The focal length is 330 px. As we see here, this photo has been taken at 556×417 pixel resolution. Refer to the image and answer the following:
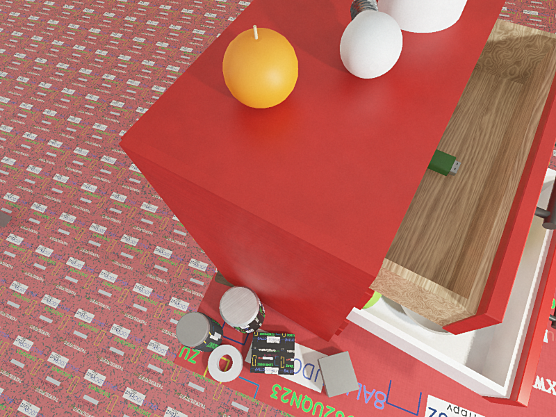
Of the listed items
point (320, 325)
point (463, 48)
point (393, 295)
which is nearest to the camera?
point (393, 295)

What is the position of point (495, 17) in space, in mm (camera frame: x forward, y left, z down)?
(345, -227, -199)

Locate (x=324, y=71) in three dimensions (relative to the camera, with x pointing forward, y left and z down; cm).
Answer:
(32.6, -4.6, -13.4)

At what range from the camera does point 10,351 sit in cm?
152.9

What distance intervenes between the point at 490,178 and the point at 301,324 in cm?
45.2

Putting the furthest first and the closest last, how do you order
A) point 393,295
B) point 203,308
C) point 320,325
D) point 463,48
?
point 203,308 > point 320,325 > point 463,48 > point 393,295

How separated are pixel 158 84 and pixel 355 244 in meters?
2.368

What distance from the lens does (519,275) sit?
47.6 cm

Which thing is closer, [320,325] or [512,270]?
[512,270]

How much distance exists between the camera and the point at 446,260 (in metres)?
0.326

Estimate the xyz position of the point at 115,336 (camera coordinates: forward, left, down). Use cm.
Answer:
(152.7, 75.3, 59.2)

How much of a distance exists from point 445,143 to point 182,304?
1.454m

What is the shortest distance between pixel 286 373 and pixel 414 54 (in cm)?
55.9

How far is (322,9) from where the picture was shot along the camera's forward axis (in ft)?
1.214

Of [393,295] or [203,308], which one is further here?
[203,308]

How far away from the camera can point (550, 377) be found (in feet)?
2.016

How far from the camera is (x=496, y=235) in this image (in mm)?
269

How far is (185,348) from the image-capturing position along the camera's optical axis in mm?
679

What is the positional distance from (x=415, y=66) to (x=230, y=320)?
1.594ft

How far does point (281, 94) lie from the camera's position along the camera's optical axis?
0.280 meters

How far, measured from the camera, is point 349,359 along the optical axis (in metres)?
0.605

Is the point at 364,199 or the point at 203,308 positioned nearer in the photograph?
the point at 364,199

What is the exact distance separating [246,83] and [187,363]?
0.596 meters
